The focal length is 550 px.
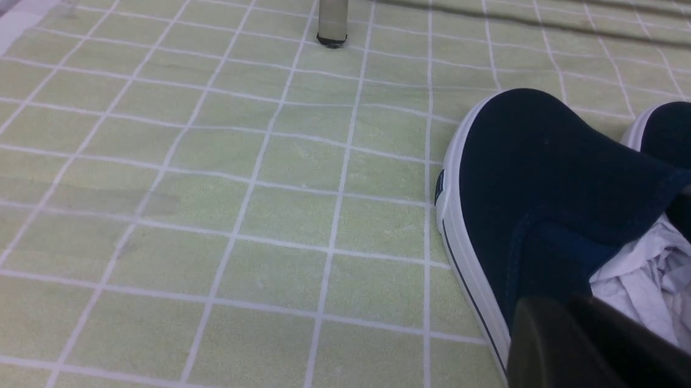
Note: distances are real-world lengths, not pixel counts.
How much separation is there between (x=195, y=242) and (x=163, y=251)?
0.015 m

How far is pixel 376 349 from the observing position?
0.238 m

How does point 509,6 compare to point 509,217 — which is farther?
point 509,6

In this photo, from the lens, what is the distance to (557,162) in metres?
0.245

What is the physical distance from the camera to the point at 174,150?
0.316m

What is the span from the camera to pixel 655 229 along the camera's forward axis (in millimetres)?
212

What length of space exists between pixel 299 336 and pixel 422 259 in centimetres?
7.5

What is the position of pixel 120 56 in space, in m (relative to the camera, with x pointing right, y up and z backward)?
(-0.153, 0.093, -0.380)

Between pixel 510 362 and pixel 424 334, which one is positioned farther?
pixel 424 334

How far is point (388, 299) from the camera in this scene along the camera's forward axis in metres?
0.257

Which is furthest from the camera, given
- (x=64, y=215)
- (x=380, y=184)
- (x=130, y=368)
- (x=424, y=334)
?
(x=380, y=184)

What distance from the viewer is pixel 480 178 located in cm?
26.9

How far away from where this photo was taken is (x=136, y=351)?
8.93 inches

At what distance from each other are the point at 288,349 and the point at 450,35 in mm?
309

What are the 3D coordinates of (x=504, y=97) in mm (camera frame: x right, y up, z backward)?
(90, 55, -316)

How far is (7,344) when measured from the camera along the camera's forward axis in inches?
8.80

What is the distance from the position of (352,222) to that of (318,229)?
0.76 inches

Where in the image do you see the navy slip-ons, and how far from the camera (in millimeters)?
[564, 190], 231 millimeters
